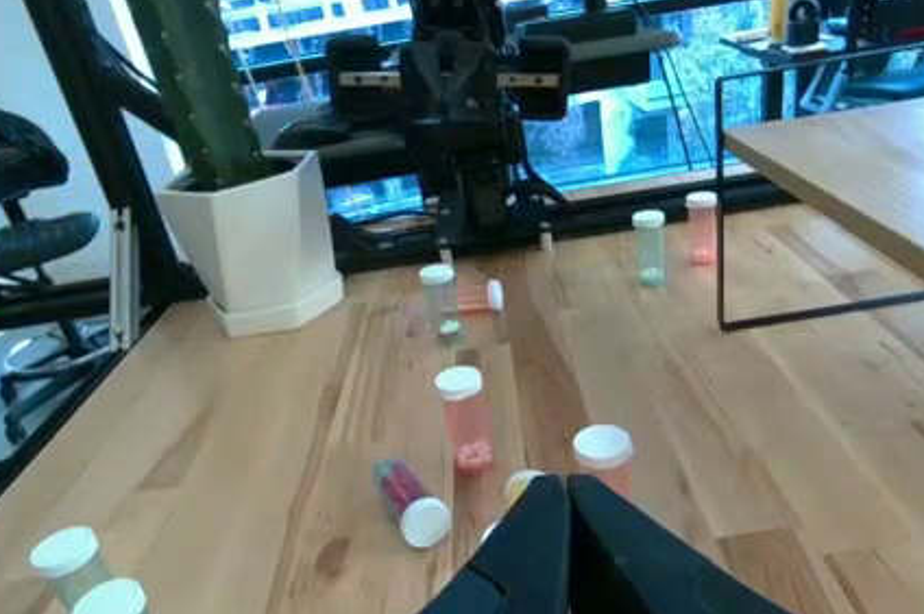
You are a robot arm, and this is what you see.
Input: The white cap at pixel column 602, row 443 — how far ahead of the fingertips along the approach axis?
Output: Around 20.4 cm
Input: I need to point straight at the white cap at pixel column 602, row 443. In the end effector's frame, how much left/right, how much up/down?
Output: Right 3.3 cm; down 8.6 cm
